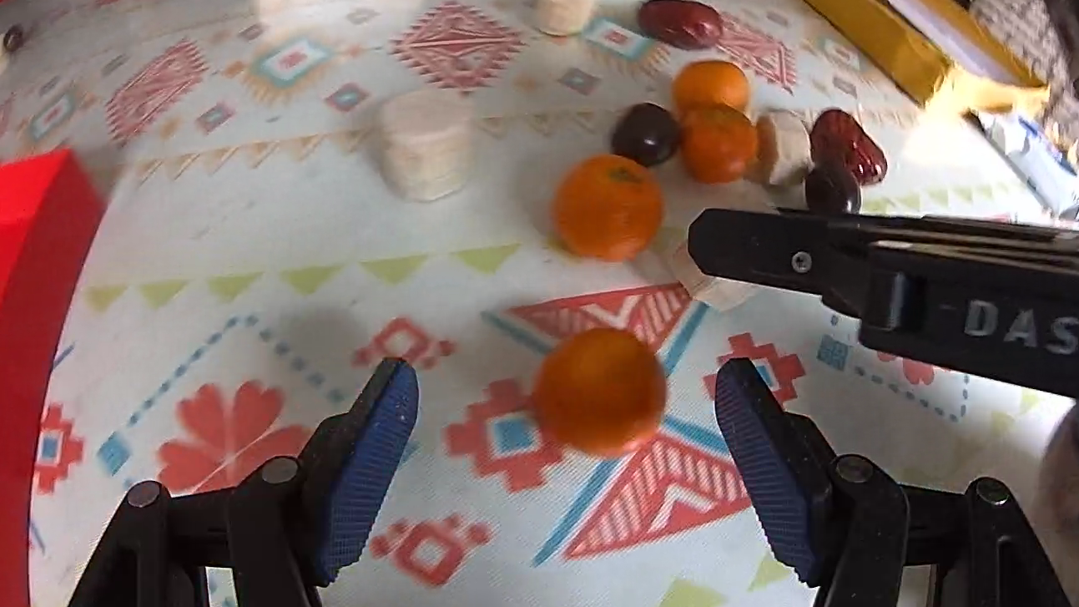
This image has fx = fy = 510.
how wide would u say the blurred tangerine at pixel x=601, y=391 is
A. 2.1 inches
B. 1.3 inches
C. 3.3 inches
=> B. 1.3 inches
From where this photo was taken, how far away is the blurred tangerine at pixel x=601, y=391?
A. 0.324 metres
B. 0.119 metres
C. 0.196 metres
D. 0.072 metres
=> B. 0.119 metres
